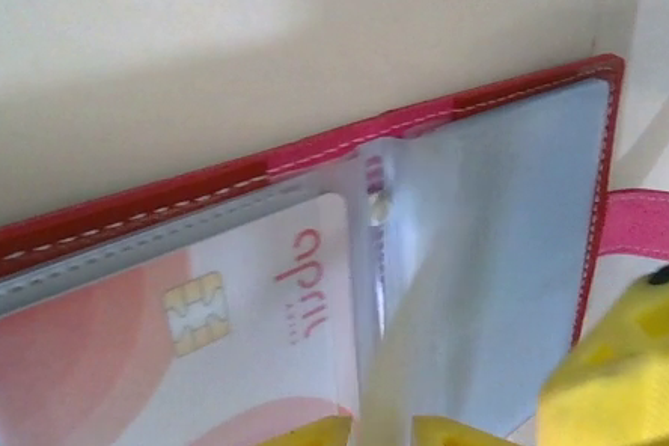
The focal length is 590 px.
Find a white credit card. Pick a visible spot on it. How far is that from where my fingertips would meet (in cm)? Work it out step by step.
Where the fingertips would meet: at (382, 445), depth ~ 9.4 cm
White credit card: at (163, 368), depth ~ 8.5 cm
Forward = object depth - fingertip depth = 8.5 - 9.4 = -0.9 cm
Right of the fingertips ~ -3.2 cm
Down from the fingertips ~ -1.4 cm
Total distance = sqrt(forward**2 + right**2 + down**2) = sqrt((-0.9)**2 + (-3.2)**2 + (-1.4)**2) = 3.6 cm
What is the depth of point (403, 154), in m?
0.10
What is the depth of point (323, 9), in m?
0.09
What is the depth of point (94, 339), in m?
0.08
